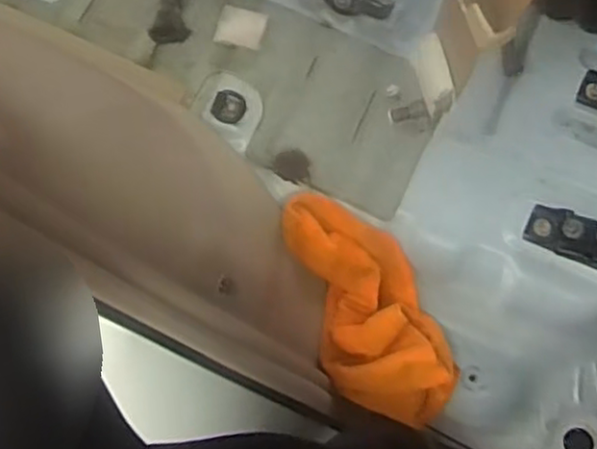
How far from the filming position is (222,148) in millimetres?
801

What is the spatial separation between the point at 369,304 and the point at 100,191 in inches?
14.17

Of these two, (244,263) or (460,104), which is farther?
(460,104)

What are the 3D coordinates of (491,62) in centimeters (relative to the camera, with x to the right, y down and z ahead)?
(24.7, -20.7, 86.6)

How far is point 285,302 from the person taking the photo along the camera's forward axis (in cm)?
79.3

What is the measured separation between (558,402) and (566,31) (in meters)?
0.483

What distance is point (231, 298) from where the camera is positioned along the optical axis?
728mm

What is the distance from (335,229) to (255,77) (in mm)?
221

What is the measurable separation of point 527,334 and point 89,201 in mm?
550

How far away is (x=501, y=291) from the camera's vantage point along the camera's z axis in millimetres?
815

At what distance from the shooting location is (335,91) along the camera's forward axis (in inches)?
33.41

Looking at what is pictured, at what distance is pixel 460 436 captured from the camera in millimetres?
873

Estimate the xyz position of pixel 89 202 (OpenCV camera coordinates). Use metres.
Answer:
(-0.195, -0.021, 0.624)

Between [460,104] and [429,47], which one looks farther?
[460,104]

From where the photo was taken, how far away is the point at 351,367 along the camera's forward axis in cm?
79.0

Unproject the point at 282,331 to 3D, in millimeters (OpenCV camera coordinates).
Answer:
(-19, 125, 785)

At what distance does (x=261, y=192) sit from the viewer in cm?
80.7

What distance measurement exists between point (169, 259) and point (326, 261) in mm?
220

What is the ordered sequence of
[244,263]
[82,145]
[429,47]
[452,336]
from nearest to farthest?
[429,47], [82,145], [244,263], [452,336]

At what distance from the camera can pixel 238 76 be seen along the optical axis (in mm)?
861

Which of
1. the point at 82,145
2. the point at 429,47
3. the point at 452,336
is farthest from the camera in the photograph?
the point at 452,336

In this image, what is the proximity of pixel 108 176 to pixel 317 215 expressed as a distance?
0.882ft

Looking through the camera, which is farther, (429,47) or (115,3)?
(115,3)
